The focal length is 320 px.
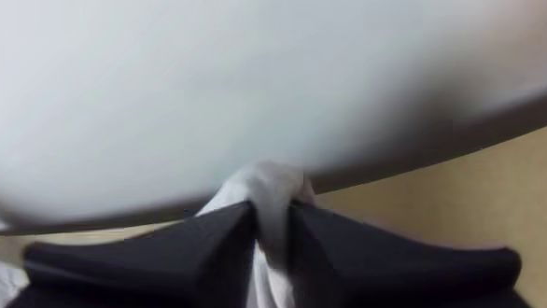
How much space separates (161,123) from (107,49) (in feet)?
0.23

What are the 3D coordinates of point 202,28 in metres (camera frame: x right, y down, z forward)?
(-0.037, -0.065, 0.155)

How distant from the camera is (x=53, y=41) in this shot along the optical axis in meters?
0.15

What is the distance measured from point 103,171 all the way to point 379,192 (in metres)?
0.23

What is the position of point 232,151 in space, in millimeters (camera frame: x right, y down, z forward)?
(-31, -2, 243)

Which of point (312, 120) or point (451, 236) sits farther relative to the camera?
point (312, 120)

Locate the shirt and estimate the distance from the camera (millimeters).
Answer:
(264, 186), 109 millimeters

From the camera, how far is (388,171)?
0.26 m

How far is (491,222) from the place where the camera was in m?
0.16

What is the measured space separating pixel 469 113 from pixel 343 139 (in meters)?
0.11

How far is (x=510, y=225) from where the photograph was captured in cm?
15.5

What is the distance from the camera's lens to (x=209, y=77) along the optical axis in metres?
0.18

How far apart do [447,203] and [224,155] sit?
0.541 feet

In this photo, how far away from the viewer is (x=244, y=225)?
0.277 feet

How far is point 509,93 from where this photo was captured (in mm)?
207

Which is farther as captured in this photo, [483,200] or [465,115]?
[465,115]

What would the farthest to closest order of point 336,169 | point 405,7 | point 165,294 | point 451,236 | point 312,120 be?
point 336,169
point 312,120
point 451,236
point 405,7
point 165,294

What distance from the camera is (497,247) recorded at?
6.02 inches
